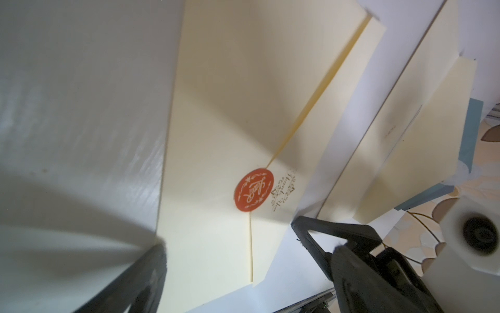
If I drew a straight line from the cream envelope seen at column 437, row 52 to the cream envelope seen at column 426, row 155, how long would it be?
I'd say 11.0 cm.

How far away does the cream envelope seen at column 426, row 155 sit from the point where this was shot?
Its depth is about 21.1 cm.

